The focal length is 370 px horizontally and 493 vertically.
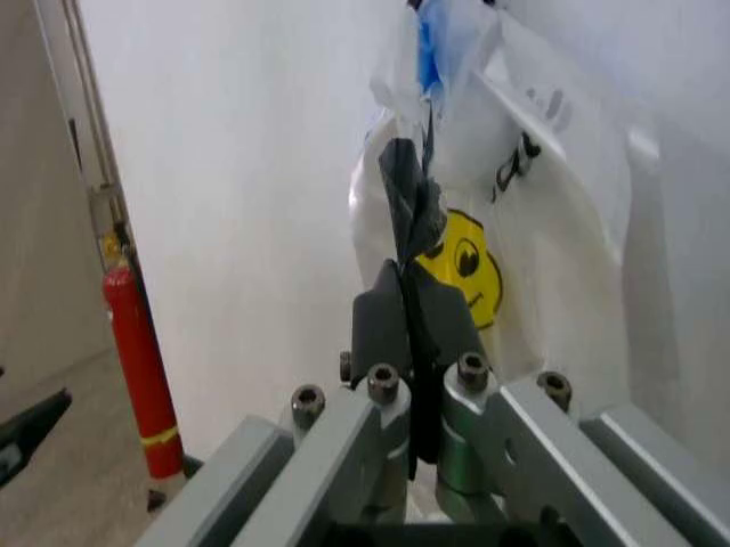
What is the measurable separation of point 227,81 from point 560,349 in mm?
550

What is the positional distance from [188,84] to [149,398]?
1.989 feet

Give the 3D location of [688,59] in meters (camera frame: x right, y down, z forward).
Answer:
(0.277, -0.138, 0.311)

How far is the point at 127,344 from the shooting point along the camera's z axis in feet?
2.953

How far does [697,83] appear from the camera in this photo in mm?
312

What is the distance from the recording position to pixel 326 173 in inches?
20.72

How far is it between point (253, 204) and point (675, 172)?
545 millimetres

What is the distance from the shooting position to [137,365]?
2.980 feet

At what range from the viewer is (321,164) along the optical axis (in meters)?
0.528

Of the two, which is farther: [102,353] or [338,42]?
[102,353]

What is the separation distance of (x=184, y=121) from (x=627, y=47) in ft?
2.152

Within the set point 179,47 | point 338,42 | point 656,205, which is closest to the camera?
point 656,205

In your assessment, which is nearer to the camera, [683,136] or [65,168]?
[683,136]

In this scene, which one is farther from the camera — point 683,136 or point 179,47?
point 179,47

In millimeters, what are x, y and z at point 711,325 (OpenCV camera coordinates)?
(323, 35, 339)

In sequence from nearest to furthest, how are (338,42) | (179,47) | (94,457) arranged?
(338,42)
(179,47)
(94,457)

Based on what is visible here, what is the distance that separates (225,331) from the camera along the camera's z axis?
72.9cm

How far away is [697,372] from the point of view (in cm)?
35.1

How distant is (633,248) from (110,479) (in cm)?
122.0

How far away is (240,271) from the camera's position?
0.667 m

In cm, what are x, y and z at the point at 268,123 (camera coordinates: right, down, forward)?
(-14.4, -17.4, 56.3)

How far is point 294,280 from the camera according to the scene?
601 mm

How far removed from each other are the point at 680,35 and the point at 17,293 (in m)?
2.410
